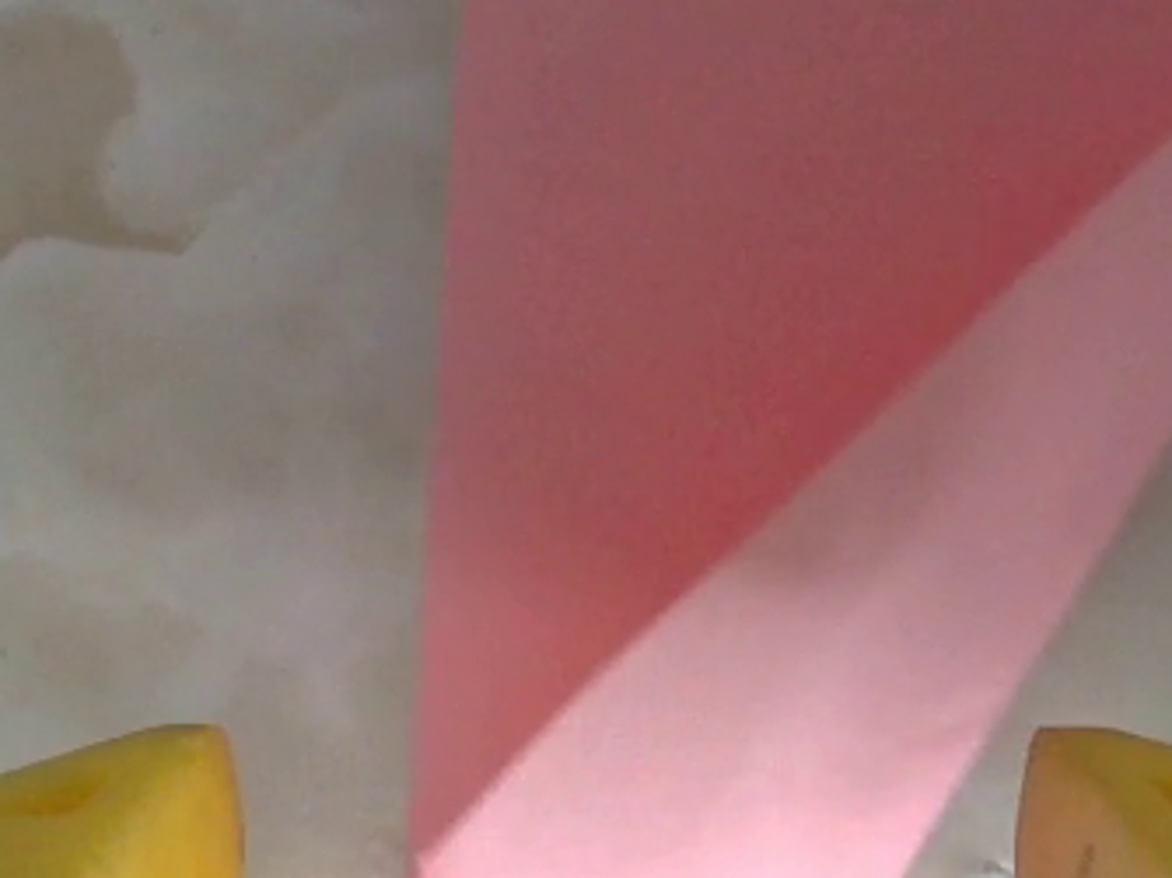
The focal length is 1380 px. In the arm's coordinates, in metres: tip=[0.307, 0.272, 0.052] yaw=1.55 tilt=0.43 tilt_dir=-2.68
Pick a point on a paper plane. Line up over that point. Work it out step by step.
Paper plane: pixel (694, 334)
Spot straight below the gripper: (704, 641)
Gap right in the image ≈ -0.003 m
Gap up in the image ≈ 0.027 m
Image right, in the arm's axes = (cos(yaw), sin(yaw)) = (cos(1.55), sin(1.55)) = (0.021, 1.000)
Image up, in the arm's axes = (-sin(yaw), cos(yaw)) = (-1.000, 0.021)
Move = gap right × image right + gap up × image up = -0.003 × (0.021, 1.000) + 0.027 × (-1.000, 0.021) = (-0.027, -0.002) m
New position = tip + move = (0.307, 0.272) + (-0.027, -0.002) = (0.280, 0.270) m
Distance to move = √((-0.027)² + (-0.002)²) = 0.027 m
Lined up to begin with (within 0.02 m)? 0.027 ≥ 0.02, so no
